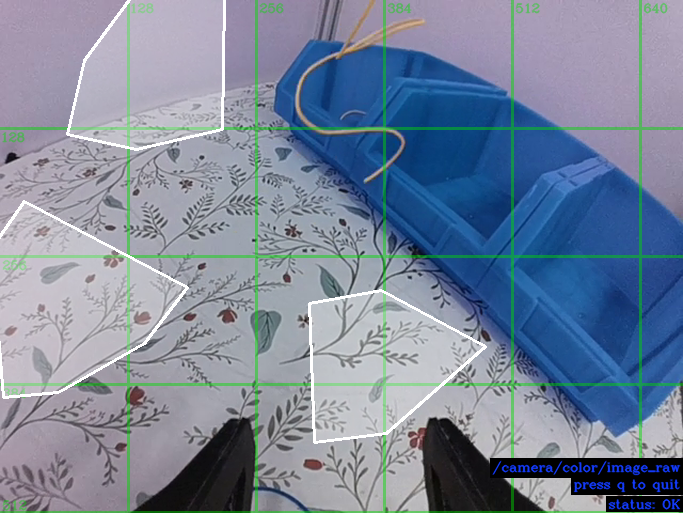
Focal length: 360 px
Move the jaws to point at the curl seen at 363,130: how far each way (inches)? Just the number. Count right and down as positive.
0.8, -2.0
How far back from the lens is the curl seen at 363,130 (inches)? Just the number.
11.8
